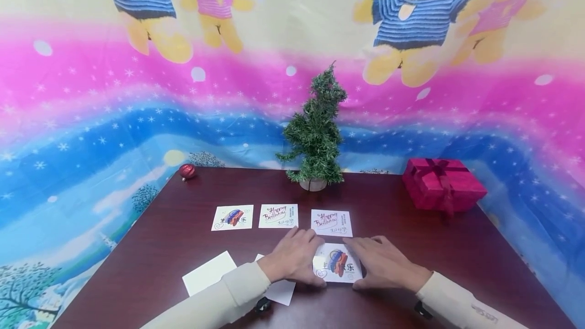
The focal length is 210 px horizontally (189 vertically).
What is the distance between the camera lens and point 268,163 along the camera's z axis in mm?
770

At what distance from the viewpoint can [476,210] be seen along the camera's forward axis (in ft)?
2.083

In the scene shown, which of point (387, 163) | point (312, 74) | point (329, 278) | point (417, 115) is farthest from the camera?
point (387, 163)

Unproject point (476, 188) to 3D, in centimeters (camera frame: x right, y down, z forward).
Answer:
(49.9, 7.1, 57.3)

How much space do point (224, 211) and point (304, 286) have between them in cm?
31.3

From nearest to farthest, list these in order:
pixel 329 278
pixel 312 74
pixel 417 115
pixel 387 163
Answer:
pixel 329 278
pixel 312 74
pixel 417 115
pixel 387 163

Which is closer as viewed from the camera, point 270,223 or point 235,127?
point 270,223

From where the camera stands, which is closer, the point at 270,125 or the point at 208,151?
the point at 270,125

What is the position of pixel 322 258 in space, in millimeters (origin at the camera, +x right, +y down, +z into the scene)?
(74, 235, 480)

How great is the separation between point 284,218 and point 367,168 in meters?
0.372

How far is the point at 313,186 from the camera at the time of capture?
684mm

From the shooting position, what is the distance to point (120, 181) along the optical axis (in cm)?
56.5

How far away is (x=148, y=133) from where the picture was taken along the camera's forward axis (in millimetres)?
656

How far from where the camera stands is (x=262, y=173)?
793 millimetres

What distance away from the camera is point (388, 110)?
0.591m

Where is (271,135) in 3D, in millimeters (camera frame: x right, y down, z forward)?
(-60, -109, 720)

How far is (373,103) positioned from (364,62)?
4.66 inches

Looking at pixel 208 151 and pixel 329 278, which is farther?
pixel 208 151

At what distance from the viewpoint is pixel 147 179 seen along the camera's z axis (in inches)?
26.07

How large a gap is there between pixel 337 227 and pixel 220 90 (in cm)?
54.1

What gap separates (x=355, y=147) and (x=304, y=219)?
0.322m

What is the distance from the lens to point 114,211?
1.821ft

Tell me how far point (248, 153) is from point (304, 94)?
0.288 metres
